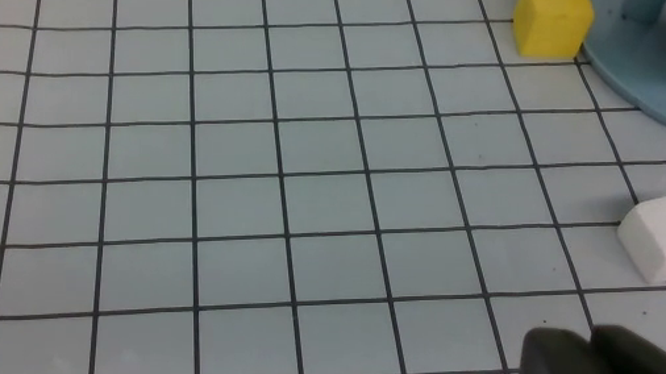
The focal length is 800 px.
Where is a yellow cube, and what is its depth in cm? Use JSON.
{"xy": [550, 15], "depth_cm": 53.0}
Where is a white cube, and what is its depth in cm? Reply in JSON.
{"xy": [661, 239], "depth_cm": 43.5}
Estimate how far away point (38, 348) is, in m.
0.410
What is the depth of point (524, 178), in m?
0.491
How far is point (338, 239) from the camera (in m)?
0.459
